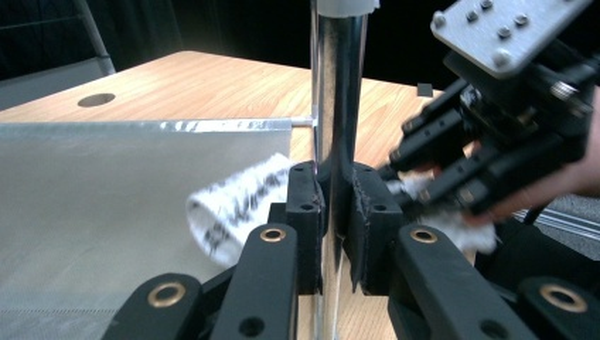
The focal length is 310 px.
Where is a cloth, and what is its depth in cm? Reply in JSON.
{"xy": [228, 208], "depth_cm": 18.7}
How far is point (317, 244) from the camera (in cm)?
8.1
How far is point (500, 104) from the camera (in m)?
0.143
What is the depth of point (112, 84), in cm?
50.5
